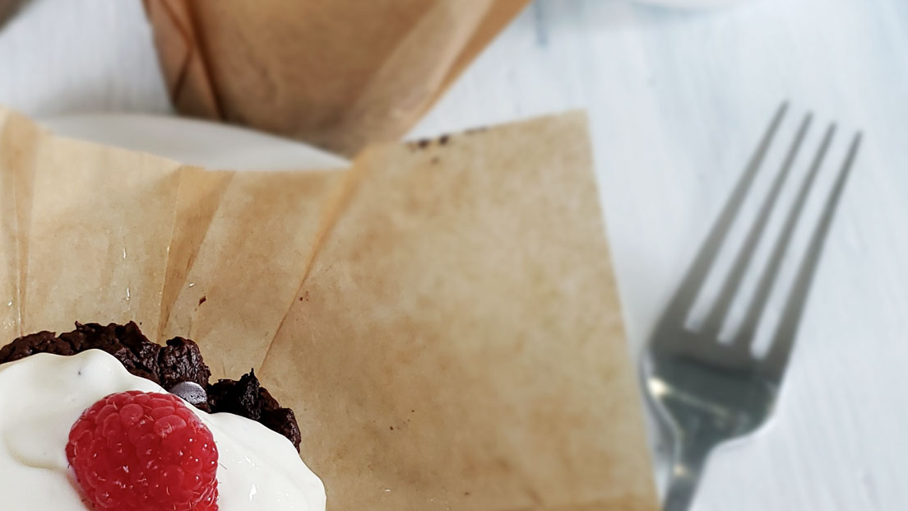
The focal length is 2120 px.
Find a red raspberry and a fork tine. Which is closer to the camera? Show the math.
Red raspberry: pixel (146, 466), depth ≈ 29.5 cm
Fork tine: pixel (807, 274), depth ≈ 39.0 cm
Depths: 29.5 < 39.0
Answer: red raspberry
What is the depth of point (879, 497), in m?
0.385
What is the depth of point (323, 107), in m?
0.397
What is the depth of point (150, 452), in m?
0.295
